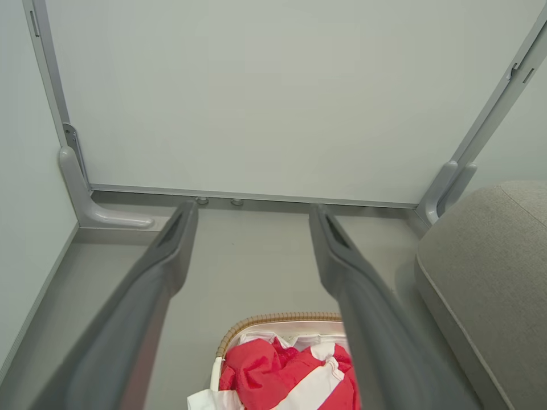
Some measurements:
Of pixel x=272, y=143 and the clothing at x=278, y=370, the one sitting further away is pixel x=272, y=143.
The range from the camera to pixel x=398, y=65 is 0.593 meters.
The depth of pixel x=390, y=311 is 0.068 meters.
